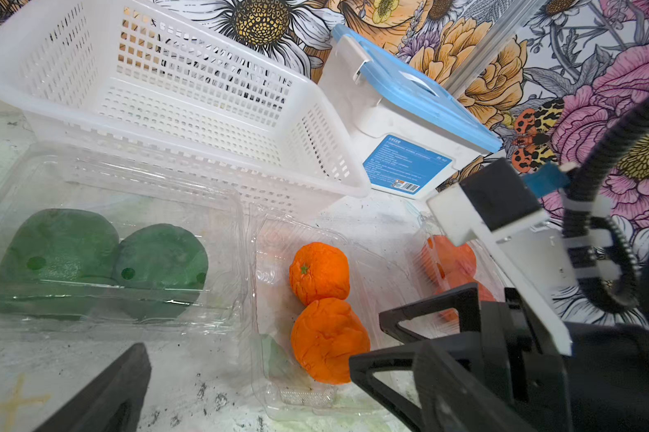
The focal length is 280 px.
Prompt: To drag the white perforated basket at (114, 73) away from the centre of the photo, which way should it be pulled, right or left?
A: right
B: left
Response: B

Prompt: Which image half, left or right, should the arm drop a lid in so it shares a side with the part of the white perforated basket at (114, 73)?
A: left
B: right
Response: A

